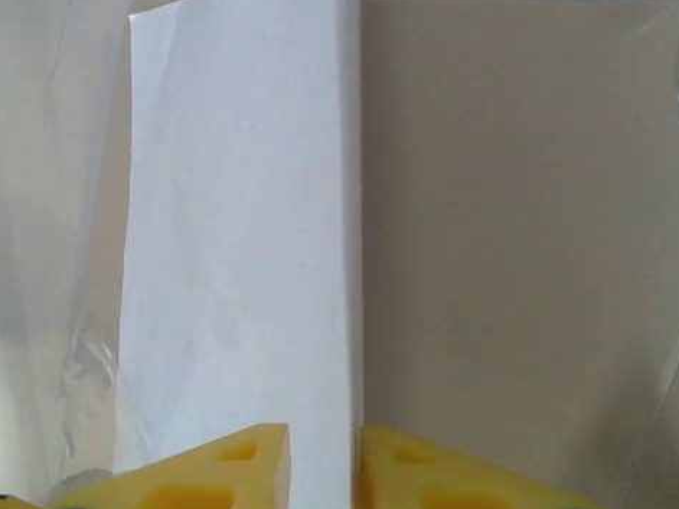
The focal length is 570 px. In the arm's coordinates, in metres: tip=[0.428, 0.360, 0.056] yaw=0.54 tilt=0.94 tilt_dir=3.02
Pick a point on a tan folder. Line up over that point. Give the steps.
Tan folder: at (522, 261)
Where the gripper would land: (450, 415)
Error right in the image: about 0.017 m
Error up in the image: about 0.033 m
Image right, in the arm's axes = (cos(yaw), sin(yaw)) = (cos(0.54), sin(0.54)) = (0.858, 0.514)
Image up, in the arm's axes = (-sin(yaw), cos(yaw)) = (-0.514, 0.858)
Move = error right * image right + error up * image up = 0.017 * (0.858, 0.514) + 0.033 * (-0.514, 0.858) = (-0.002, 0.037) m
Target = tip + move = (0.428, 0.360) + (-0.002, 0.037) = (0.426, 0.397) m
Length of the move = sqrt((-0.002)^2 + 0.037^2) = 0.037 m
Lined up already (within 0.02 m)? 0.037 >= 0.02, so no
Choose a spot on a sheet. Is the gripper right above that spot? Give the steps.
Sheet: at (241, 219)
Where the gripper would land: (450, 415)
Error right in the image: about -0.076 m
Error up in the image: about 0.047 m
Image right, in the arm's axes = (cos(yaw), sin(yaw)) = (cos(0.54), sin(0.54)) = (0.858, 0.514)
Image up, in the arm's axes = (-sin(yaw), cos(yaw)) = (-0.514, 0.858)
Move = error right * image right + error up * image up = -0.076 * (0.858, 0.514) + 0.047 * (-0.514, 0.858) = (-0.089, 0.001) m
Target = tip + move = (0.428, 0.360) + (-0.089, 0.001) = (0.339, 0.361) m
Length of the move = sqrt((-0.089)^2 + 0.001^2) = 0.089 m
Lined up (within 0.02 m)? 0.089 >= 0.02, so no
